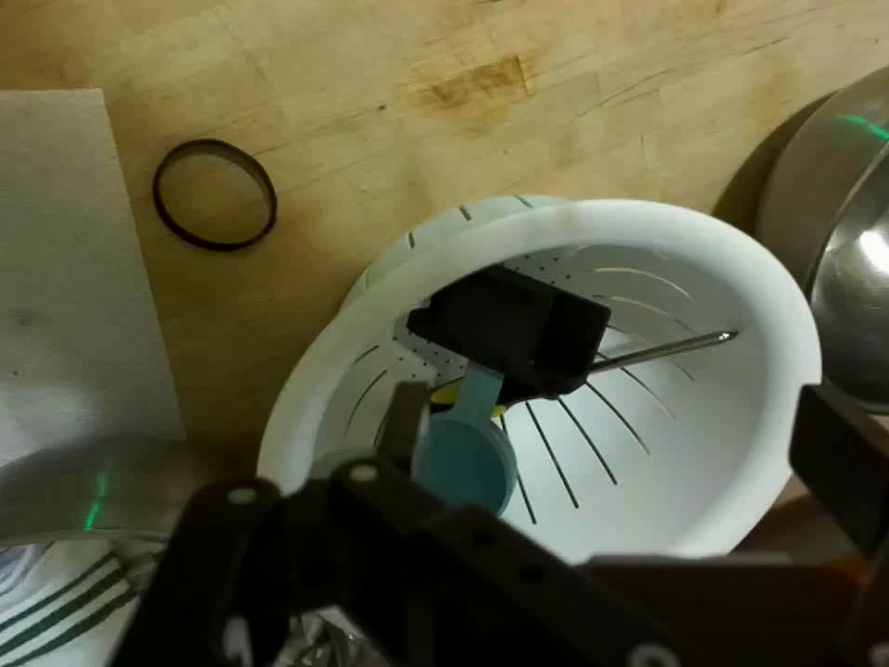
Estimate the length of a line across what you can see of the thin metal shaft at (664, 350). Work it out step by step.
Real span ≈ 8.1 cm
Edge pixels: (590, 368), (737, 333)
Apparent span = √((737 - 590)² + (368 - 333)²) = 151 px
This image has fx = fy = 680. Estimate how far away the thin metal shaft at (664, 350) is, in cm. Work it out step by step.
Depth = focal length · real span / apparent span = 680 · 8.1 / 151 = 36.5 cm
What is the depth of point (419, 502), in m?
0.104
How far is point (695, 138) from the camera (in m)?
0.419
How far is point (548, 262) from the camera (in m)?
0.394
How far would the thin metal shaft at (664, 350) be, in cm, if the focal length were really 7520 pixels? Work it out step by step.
Depth = focal length · real span / apparent span = 7520 · 8.1 / 151 = 403.4 cm
